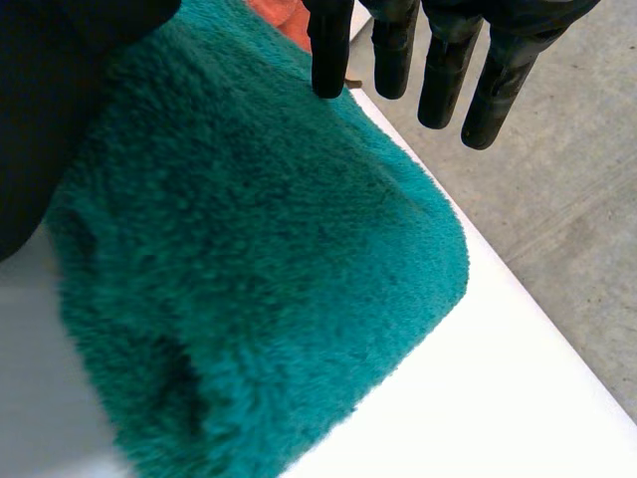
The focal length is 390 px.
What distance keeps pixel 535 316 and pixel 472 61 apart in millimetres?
454

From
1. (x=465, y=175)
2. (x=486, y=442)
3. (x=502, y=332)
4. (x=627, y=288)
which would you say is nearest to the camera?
(x=486, y=442)

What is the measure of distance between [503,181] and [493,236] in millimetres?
90

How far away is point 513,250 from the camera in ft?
1.987

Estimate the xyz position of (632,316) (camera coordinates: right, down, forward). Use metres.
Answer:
(0.412, 0.105, 0.505)

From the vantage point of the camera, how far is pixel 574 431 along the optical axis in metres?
0.277

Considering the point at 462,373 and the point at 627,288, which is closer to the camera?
the point at 462,373

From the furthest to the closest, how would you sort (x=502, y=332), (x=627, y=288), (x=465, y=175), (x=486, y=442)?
(x=465, y=175), (x=627, y=288), (x=502, y=332), (x=486, y=442)

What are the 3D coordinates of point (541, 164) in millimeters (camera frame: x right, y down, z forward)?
(347, -109, 596)

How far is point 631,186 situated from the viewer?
0.524m

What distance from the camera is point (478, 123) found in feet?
0.422

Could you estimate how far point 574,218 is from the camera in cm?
56.0

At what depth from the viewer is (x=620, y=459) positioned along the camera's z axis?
1.020 feet

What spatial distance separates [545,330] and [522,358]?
20.4 centimetres

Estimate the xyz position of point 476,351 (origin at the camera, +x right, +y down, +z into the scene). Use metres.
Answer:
(0.100, 0.072, 0.243)

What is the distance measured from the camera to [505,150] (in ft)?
2.077

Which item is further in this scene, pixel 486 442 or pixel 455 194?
pixel 455 194

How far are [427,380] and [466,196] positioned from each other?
54.3 cm

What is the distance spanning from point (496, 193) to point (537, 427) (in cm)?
47.0

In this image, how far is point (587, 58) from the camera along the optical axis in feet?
1.890

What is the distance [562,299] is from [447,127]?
33.9 centimetres

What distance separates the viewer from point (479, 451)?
16.8 cm

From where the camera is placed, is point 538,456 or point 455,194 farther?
point 455,194
